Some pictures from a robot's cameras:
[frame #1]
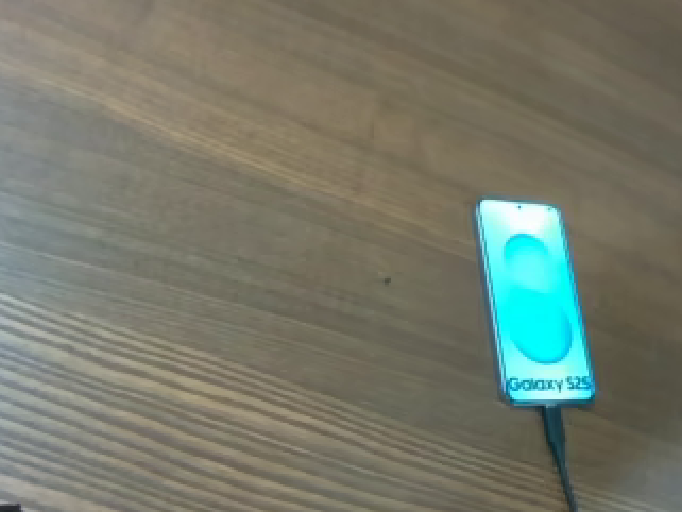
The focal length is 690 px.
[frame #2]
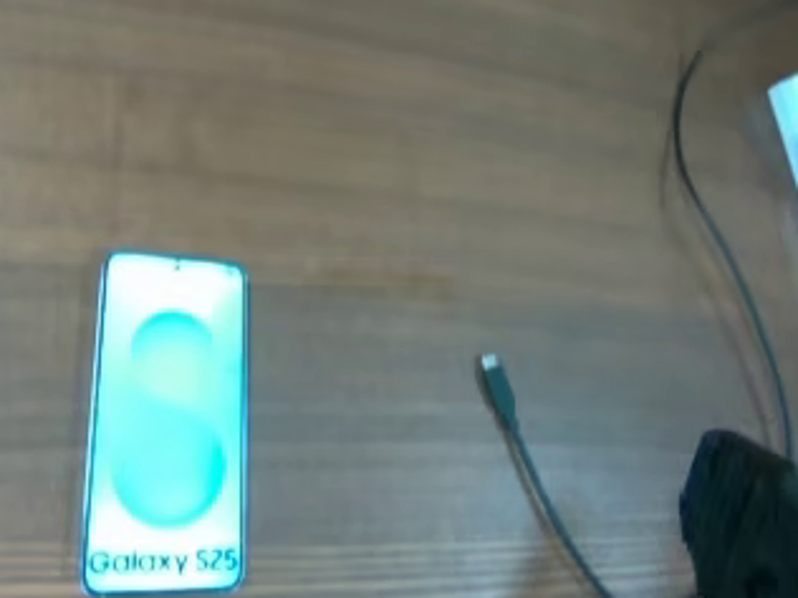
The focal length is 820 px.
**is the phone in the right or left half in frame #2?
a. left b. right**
a.

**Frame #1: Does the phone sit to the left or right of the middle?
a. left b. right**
b.

